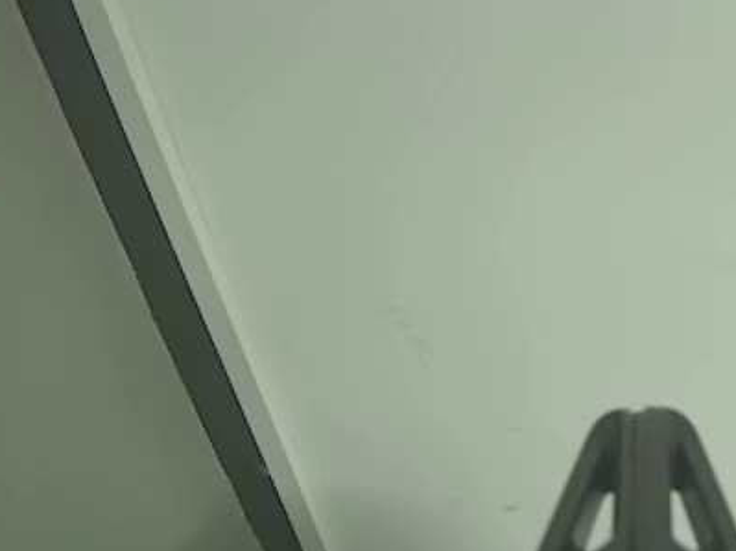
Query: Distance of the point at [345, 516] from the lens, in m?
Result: I'd estimate 0.82 metres.
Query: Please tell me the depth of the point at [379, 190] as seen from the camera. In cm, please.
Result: Approximately 68 centimetres.
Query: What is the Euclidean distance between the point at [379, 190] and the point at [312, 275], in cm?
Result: About 9 centimetres, straight-line.
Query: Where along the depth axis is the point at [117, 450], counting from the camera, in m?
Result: Looks like 0.75 metres.
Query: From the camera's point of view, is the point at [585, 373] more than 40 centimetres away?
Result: yep
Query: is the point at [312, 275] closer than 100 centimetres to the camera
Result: yep
